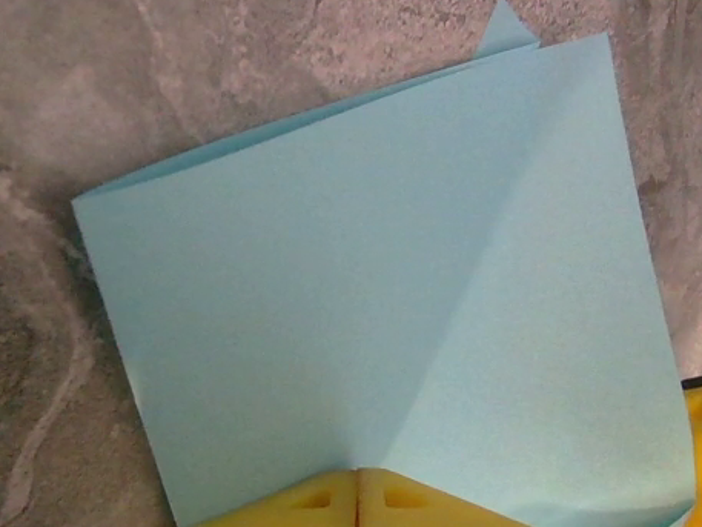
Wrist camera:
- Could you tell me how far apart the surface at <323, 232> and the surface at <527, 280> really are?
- 5.0 centimeters
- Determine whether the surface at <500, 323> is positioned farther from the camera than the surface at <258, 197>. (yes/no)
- Yes
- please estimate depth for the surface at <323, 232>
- 7.8 centimeters
